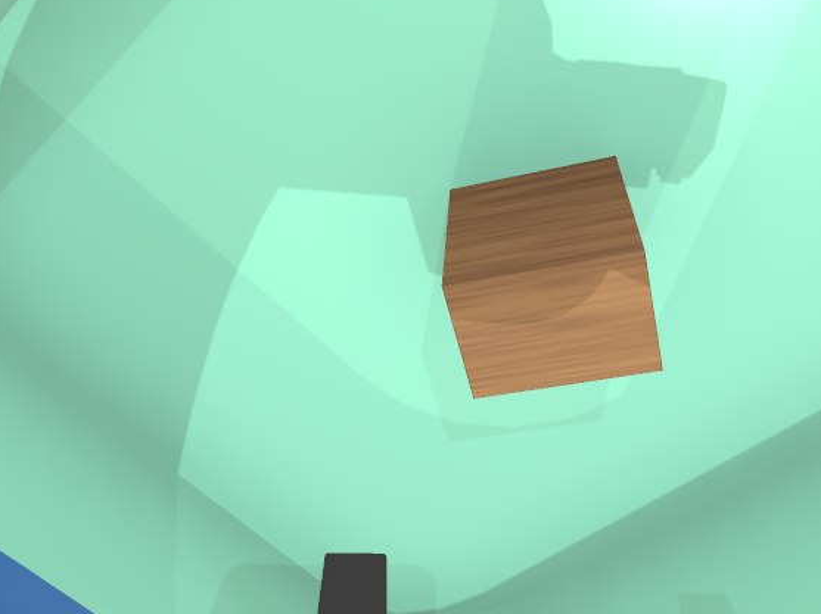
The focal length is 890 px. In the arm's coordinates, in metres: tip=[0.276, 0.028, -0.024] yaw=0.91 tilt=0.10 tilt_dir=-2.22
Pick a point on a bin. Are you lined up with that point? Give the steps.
Bin: at (249, 234)
Going straight down, the gripper lands at: (596, 306)
Offset right in the image ≈ -0.085 m
Offset up in the image ≈ -0.015 m (as if seen from straight overhead; perspective puts the point's pixel above the landing spot)
Image right, in the arm's axes = (cos(yaw), sin(yaw)) = (cos(0.91), sin(0.91)) = (0.614, 0.790)
Image up, in the arm's axes = (-sin(yaw), cos(yaw)) = (-0.790, 0.614)
Move = offset right × image right + offset up × image up = -0.085 × (0.614, 0.790) + (-0.015) × (-0.790, 0.614) = (-0.040, -0.076) m
Target = tip + move = (0.276, 0.028) + (-0.040, -0.076) = (0.236, -0.048) m
Distance to move = √((-0.040)² + (-0.076)²) = 0.086 m
Lined up (within 0.02 m)? 0.086 ≥ 0.02, so no
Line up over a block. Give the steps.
Block: at (549, 280)
Going straight down, the gripper lands at: (596, 306)
Offset right in the image ≈ -0.011 m
Offset up in the image ≈ 0.006 m
Image right, in the arm's axes = (cos(yaw), sin(yaw)) = (cos(0.91), sin(0.91)) = (0.614, 0.790)
Image up, in the arm's axes = (-sin(yaw), cos(yaw)) = (-0.790, 0.614)
Move = offset right × image right + offset up × image up = -0.011 × (0.614, 0.790) + 0.006 × (-0.790, 0.614) = (-0.011, -0.005) m
Target = tip + move = (0.276, 0.028) + (-0.011, -0.005) = (0.265, 0.023) m
Distance to move = √((-0.011)² + (-0.005)²) = 0.012 m
Lined up to begin with (within 0.02 m)? 0.012 < 0.02, so yes
